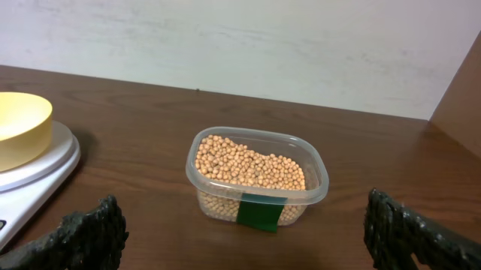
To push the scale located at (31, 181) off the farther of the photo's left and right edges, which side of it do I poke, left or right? left
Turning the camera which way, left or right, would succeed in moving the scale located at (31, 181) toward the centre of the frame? left
